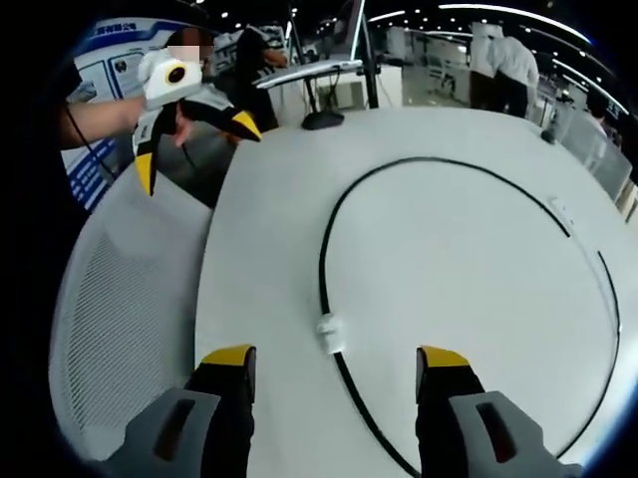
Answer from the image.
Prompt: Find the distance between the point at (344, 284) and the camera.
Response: about 20.0 centimetres

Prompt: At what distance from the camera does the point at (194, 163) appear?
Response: about 56.1 centimetres

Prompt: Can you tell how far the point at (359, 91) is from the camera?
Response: about 159.3 centimetres

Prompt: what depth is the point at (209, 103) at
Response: about 18.7 centimetres

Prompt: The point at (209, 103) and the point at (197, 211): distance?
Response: about 17.8 centimetres

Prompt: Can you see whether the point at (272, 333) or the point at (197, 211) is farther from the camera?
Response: the point at (197, 211)

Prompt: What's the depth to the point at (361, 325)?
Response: about 17.4 centimetres

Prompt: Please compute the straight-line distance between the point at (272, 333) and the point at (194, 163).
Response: about 65.0 centimetres

